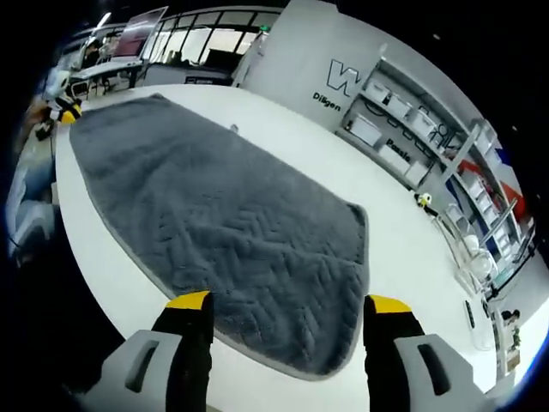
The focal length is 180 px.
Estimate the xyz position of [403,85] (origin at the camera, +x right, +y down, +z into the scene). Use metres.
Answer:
(1.665, -1.805, 1.648)

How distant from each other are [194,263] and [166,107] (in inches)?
18.08

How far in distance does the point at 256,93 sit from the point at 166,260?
9.891ft

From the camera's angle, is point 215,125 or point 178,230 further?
point 215,125

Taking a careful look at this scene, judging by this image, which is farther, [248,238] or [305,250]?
[305,250]

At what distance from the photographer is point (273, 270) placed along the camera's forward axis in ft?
0.577

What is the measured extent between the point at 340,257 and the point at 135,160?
0.326 m

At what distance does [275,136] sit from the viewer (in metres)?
0.487

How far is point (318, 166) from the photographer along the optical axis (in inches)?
17.98

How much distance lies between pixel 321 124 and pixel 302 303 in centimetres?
280.0

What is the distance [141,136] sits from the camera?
23.1 centimetres

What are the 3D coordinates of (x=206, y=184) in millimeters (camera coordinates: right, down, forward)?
(-105, -40, 224)

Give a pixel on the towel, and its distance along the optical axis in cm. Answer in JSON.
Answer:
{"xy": [223, 232], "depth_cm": 18.5}

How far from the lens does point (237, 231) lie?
0.194 m

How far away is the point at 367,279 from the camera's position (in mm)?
199

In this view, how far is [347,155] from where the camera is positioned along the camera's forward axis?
2.411 ft

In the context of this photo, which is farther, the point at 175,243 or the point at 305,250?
the point at 305,250

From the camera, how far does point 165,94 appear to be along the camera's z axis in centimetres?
45.1
